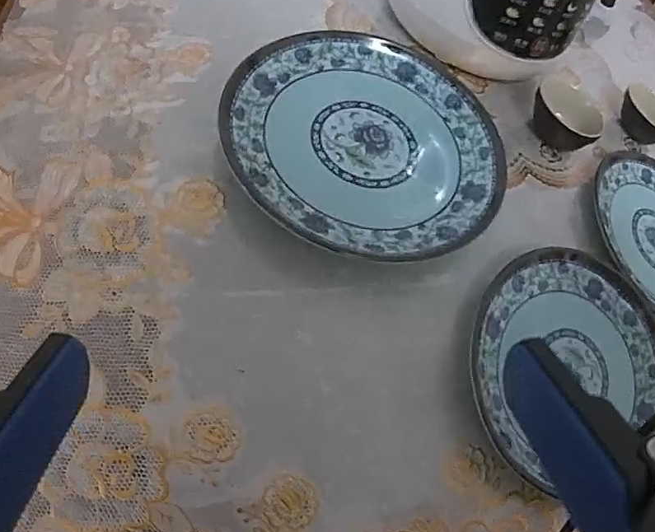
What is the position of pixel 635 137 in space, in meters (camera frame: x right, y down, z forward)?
(0.271, -0.101, 0.371)

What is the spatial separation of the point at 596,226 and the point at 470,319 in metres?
0.14

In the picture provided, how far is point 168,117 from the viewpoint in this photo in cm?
28.0

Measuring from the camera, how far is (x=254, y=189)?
0.823 feet

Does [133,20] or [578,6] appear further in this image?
[133,20]

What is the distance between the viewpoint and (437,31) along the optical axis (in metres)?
0.33

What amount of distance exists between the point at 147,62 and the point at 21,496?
29.1 cm

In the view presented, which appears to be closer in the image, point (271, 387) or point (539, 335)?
point (271, 387)

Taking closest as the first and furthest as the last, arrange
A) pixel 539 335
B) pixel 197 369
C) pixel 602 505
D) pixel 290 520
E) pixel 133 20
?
pixel 602 505 < pixel 290 520 < pixel 197 369 < pixel 539 335 < pixel 133 20

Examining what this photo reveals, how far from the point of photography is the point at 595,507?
74 mm

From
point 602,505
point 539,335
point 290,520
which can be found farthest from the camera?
point 539,335

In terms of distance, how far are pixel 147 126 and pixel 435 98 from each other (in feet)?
0.62

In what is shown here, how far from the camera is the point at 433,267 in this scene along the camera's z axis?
0.898 feet

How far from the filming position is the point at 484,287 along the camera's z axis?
0.902 ft

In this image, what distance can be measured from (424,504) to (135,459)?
0.13 metres

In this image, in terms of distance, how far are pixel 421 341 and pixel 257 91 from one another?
0.17 meters

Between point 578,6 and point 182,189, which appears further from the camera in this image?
point 578,6

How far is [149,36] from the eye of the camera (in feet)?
1.01

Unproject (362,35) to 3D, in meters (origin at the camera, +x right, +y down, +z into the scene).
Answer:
(0.026, -0.158, 0.321)

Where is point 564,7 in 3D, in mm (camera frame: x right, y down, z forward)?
(165, -167, 281)

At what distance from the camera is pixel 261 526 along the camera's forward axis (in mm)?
196

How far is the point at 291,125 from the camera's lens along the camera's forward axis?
289 mm

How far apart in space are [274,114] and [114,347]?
0.537 feet
